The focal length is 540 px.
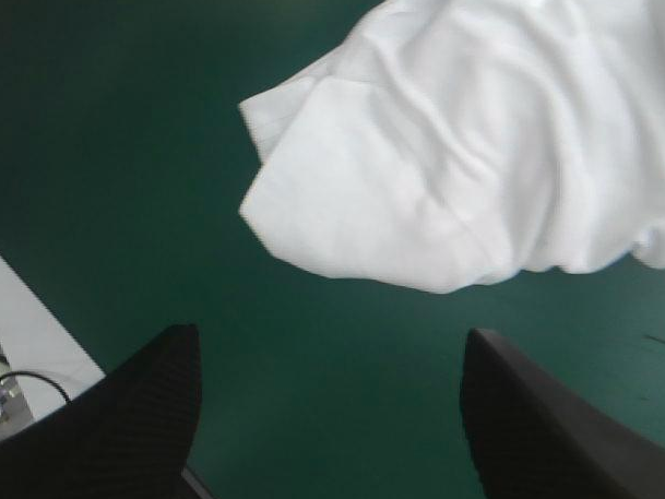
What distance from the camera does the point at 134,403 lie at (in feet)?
0.286

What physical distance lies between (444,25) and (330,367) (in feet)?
0.542

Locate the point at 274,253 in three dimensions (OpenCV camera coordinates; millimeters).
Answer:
(-28, 2, 257)

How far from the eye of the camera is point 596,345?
224mm

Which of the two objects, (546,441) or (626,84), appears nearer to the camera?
(546,441)

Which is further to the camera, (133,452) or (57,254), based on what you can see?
(57,254)

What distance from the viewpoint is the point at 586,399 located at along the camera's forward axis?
229 mm

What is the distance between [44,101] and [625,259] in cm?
30.6

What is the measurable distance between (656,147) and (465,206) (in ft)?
0.232

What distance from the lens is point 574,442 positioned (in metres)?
0.078

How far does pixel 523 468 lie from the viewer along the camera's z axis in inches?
3.62

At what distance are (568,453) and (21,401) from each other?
23.73 inches

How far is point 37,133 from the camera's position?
1.021 ft

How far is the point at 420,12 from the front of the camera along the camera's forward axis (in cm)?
22.2

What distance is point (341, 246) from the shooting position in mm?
243

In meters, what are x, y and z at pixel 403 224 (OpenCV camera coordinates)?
(0.031, -0.011, 0.233)

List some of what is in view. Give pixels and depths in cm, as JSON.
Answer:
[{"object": "T-shirt", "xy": [458, 173], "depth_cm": 22.1}]
